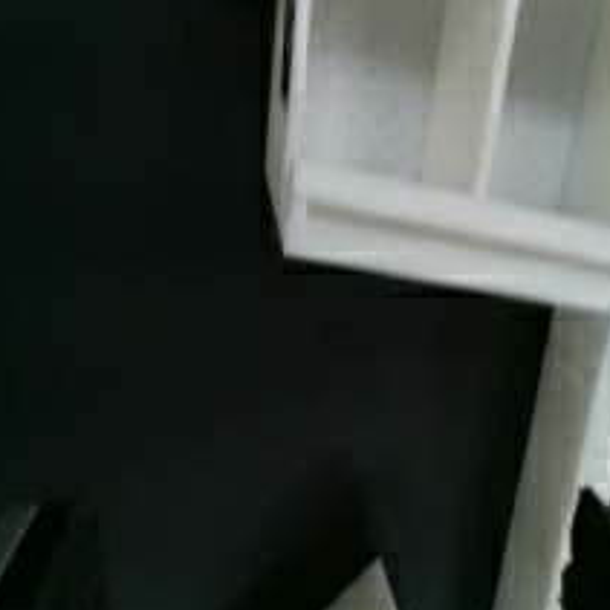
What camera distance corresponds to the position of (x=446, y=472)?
22.0 cm

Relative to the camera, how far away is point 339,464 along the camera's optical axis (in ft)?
0.683

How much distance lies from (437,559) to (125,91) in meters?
0.186

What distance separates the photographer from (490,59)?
0.465 ft

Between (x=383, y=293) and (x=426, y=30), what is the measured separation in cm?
6.1

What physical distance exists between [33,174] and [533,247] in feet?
0.547

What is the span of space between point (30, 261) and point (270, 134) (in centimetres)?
9.1

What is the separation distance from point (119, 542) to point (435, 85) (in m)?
0.167

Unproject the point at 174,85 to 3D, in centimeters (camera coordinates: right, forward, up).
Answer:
(-4.6, 16.3, 4.4)

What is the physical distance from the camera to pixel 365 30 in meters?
0.169

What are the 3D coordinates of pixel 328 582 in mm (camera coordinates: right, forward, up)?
(11, 221, -75)

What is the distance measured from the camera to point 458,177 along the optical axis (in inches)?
6.14

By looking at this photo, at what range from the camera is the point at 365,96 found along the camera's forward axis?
17.4cm

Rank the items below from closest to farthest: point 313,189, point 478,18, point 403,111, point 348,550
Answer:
point 313,189 → point 478,18 → point 403,111 → point 348,550

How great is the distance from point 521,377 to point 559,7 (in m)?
0.093

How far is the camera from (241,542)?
208 millimetres

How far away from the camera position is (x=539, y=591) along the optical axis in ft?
0.712

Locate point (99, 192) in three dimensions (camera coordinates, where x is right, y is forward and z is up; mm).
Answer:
(-74, 166, 23)

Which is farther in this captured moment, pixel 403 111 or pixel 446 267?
pixel 403 111

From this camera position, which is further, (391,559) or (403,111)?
(391,559)

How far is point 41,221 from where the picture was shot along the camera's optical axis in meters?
0.164

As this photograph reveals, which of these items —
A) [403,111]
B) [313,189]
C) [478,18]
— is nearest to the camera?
[313,189]

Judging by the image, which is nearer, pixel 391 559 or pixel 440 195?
pixel 440 195
